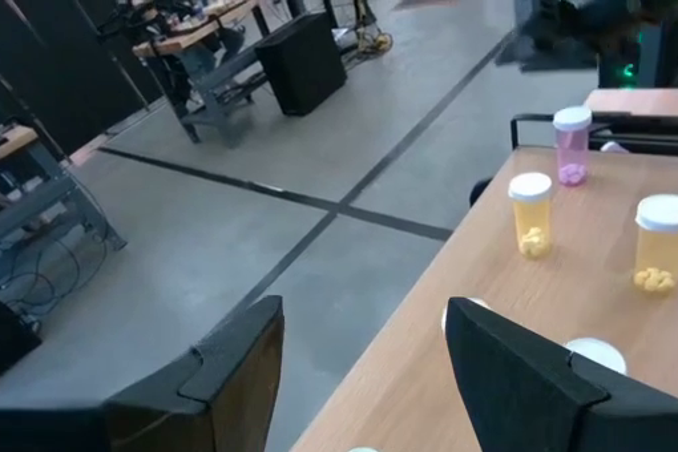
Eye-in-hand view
Operator: Putting the yellow medicine bottle located at (531, 186) and the white cap located at (666, 214) in a lunchbox without changing their sideways order in the image, on which side does the yellow medicine bottle located at (531, 186) end up: right or left?
(A) left
(B) right
Robot: A
Operator: Which side of the white cap located at (666, 214), left or right as the camera sees it, would you poke so that it slides farther from the yellow medicine bottle located at (531, 186)?
(A) right
(B) left
Robot: B
Operator: If I draw an arrow from the gripper to the pink bottle located at (572, 121), does it point left or right?
(A) left
(B) right
Robot: B
Operator: Could the gripper sweep through the whole right half of the photo and hit the pink bottle located at (572, 121)?
(A) no
(B) yes
Robot: B
